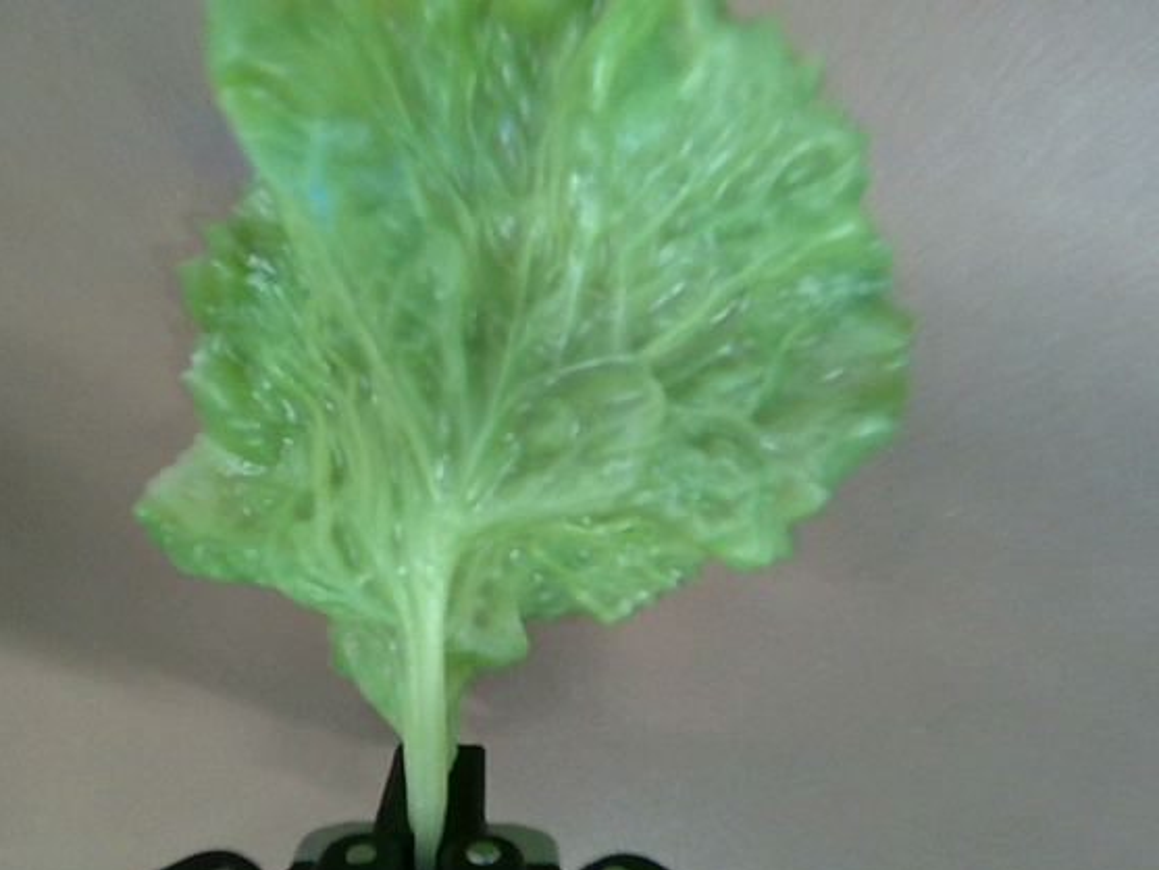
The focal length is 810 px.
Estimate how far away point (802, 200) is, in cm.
10.9
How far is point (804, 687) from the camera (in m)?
0.159
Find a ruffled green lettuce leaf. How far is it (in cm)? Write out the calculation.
Pixel: (535, 352)
Opposite edges: (168, 553), (780, 38)
Size in pixels = √((780 − 168)² + (553 − 38)²) = 800 px
True size ≈ 11.9 cm
Distance = focal length × true size ÷ size in pixels = 810 × 11.9 ÷ 800 = 12.0 cm
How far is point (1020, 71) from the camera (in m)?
0.108
